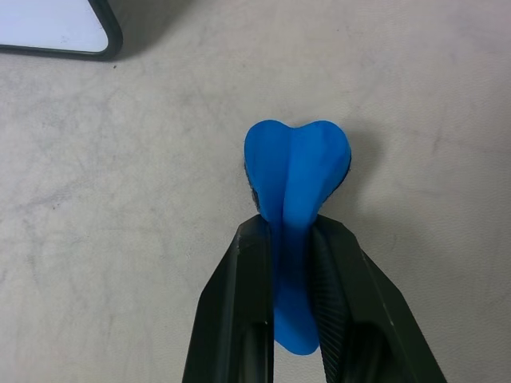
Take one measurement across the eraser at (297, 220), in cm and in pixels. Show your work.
Real size ≈ 6.7 cm
Opposite edges: (297, 128), (297, 353)
Size in the image = 353 − 128 = 225 px
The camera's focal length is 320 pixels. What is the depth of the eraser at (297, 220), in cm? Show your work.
Depth = focal length × real size ÷ size in the image = 320 × 6.7 ÷ 225 = 9.5 cm
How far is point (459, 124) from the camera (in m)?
0.114
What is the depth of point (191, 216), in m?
0.119
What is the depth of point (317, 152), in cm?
9.3
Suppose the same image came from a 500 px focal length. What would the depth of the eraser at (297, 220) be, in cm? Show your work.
Depth = focal length × real size ÷ size in the image = 500 × 6.7 ÷ 225 = 14.9 cm
